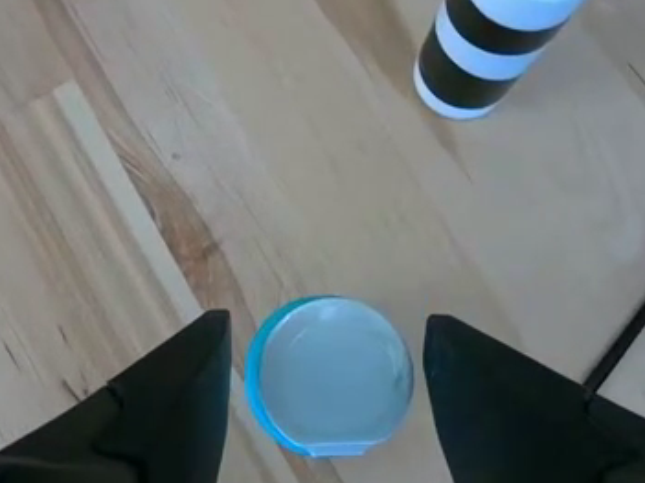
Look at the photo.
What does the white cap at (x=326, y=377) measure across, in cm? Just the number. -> 2.9
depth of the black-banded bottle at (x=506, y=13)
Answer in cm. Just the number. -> 15.3
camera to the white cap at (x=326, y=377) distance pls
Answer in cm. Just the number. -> 9.9
